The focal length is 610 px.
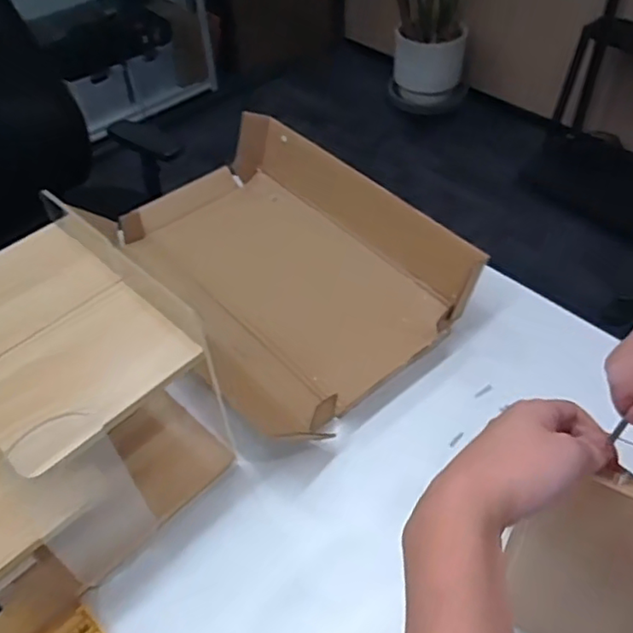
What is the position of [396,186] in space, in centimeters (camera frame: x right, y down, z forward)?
(35.3, -57.6, 267.9)

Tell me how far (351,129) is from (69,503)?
239.7 centimetres

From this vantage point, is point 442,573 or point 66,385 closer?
point 442,573

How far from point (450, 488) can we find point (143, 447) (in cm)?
52.4

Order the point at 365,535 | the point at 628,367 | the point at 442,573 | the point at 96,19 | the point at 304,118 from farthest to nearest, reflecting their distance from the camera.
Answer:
the point at 304,118
the point at 96,19
the point at 365,535
the point at 628,367
the point at 442,573

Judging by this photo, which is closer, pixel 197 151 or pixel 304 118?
pixel 197 151

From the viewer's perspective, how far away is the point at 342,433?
2.716ft

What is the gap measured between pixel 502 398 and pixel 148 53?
2294mm

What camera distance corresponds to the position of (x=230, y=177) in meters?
1.183

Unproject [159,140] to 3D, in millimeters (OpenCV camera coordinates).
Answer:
(-414, -463, 1592)

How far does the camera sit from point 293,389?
2.908 feet

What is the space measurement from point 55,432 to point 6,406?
7.0 cm

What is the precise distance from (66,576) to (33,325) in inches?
10.87

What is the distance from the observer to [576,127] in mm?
2451

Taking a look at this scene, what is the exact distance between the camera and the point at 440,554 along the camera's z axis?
0.312m

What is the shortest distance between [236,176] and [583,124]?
5.960 feet

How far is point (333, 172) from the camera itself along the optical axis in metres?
1.067

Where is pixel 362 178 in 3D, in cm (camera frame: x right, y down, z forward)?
(7.8, -23.2, 102.1)

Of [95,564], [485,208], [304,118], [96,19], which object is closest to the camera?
[95,564]

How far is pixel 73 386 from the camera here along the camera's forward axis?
595mm

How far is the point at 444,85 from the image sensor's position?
2513 mm

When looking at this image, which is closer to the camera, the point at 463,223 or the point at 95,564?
the point at 95,564

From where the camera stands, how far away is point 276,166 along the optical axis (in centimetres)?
115.8
